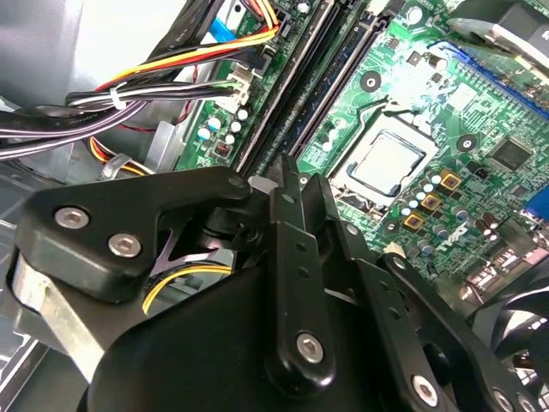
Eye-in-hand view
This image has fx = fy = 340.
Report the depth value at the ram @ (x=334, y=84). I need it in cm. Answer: 18.6cm.
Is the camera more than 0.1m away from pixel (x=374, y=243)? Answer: Yes.
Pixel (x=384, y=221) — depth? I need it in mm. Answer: 247mm.
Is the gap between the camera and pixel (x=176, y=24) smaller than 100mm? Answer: No.
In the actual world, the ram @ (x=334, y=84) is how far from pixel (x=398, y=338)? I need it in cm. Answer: 14.6cm.
